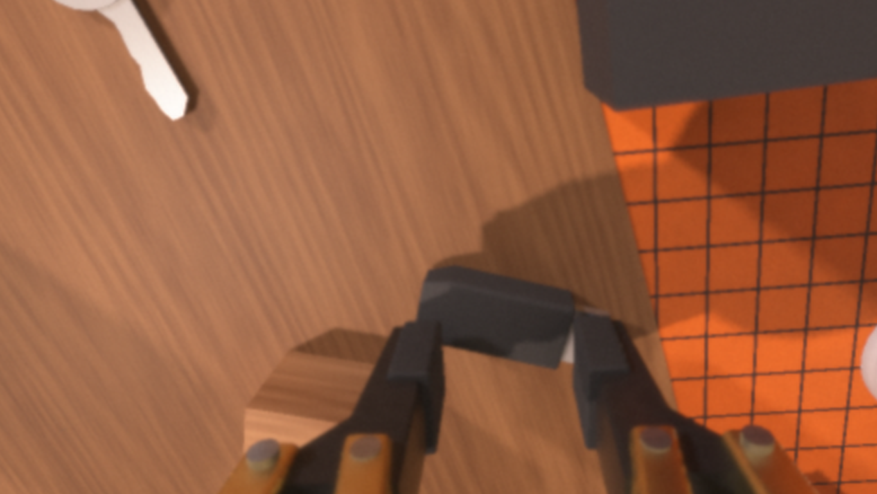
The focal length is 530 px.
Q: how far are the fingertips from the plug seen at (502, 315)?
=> Around 0.9 centimetres
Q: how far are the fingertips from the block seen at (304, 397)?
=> Around 4.8 centimetres
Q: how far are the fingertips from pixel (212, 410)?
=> Around 8.6 centimetres
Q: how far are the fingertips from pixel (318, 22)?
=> Around 8.3 centimetres
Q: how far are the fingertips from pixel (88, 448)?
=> Around 12.6 centimetres
